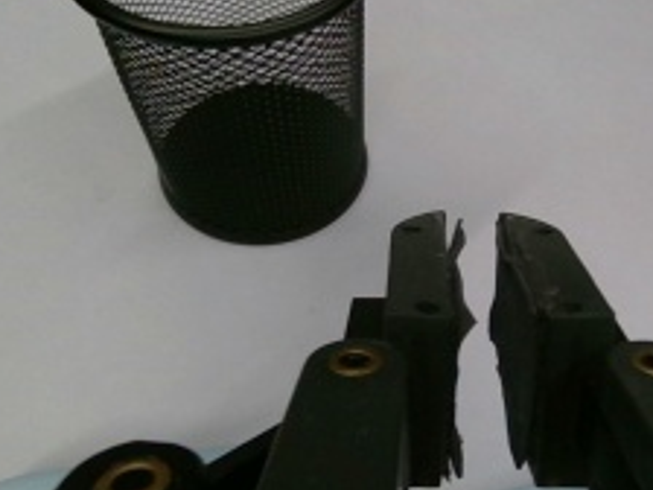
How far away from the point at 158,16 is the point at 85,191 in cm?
7.5

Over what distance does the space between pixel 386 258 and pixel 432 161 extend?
0.054 meters

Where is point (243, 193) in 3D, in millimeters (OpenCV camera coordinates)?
(-27, -17, 226)

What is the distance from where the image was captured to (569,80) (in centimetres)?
29.9

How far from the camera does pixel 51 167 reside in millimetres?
275

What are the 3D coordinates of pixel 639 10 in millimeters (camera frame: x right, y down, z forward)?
(173, -131, 331)

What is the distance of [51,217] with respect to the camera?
261 millimetres

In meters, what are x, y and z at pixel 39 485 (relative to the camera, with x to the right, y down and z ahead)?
(-0.084, 0.072, 0.202)

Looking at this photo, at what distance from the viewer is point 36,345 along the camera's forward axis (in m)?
0.230

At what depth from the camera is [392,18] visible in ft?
1.069

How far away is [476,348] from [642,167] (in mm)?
121

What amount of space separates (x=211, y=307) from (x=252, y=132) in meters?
0.068

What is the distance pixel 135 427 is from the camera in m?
0.211

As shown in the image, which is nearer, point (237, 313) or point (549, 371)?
point (549, 371)

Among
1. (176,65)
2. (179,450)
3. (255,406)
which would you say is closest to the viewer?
(179,450)

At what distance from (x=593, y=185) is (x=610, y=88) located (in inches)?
2.59

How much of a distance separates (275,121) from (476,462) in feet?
0.408

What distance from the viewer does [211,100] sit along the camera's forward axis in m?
0.190

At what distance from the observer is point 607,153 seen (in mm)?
271

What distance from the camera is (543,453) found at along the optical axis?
0.080 metres

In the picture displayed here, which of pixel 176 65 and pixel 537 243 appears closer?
pixel 537 243

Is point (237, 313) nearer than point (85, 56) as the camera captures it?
Yes

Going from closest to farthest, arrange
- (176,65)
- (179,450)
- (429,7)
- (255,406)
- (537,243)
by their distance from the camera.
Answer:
(179,450) < (537,243) < (176,65) < (255,406) < (429,7)
